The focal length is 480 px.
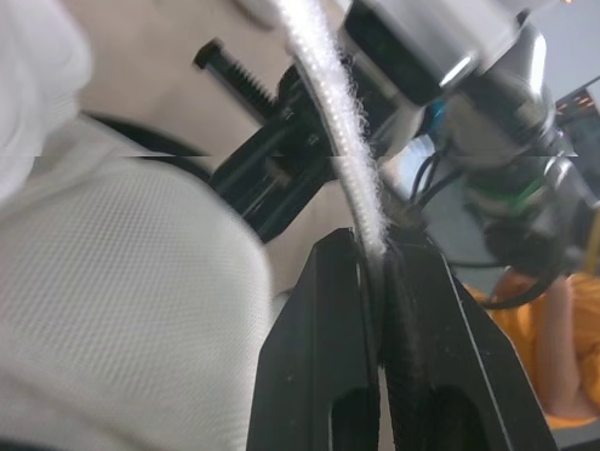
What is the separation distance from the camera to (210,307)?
4.59 inches

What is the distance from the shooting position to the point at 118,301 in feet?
0.331

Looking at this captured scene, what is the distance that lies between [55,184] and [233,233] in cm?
4.9

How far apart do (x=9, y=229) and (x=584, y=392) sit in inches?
46.13

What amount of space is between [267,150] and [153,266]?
0.079 m

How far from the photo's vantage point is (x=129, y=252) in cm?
11.1

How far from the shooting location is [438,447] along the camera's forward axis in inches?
2.37

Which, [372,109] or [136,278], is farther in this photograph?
[372,109]

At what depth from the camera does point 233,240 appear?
0.140 meters

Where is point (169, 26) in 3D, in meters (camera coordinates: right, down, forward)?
(-0.075, -0.115, 0.280)

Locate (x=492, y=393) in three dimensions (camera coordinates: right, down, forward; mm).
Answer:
(23, 20, 57)

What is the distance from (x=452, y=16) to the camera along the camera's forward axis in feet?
0.438

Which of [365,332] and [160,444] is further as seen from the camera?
[160,444]

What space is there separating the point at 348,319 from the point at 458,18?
0.347 feet

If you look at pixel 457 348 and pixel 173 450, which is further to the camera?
pixel 173 450

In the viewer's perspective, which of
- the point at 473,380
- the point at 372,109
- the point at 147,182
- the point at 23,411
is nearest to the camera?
the point at 473,380

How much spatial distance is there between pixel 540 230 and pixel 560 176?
0.041 m

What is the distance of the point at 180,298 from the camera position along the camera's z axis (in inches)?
4.40

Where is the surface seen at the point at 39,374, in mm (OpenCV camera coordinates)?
(-44, 25, 84)

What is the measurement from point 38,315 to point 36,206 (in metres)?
0.026

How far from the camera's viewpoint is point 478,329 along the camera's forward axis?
6.5cm

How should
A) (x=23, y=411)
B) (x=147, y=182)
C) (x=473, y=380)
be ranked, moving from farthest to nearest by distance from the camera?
1. (x=147, y=182)
2. (x=23, y=411)
3. (x=473, y=380)

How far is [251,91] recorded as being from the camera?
0.210 m
